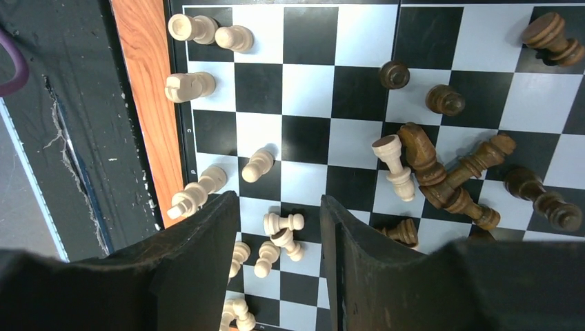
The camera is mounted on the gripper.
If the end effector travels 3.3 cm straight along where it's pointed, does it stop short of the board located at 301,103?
yes

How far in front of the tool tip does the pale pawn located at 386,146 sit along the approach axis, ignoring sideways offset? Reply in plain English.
Around 3.5 cm forward.

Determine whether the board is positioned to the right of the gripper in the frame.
yes

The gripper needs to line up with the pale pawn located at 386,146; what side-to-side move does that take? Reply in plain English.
Best guess: 6.2 cm to the right.

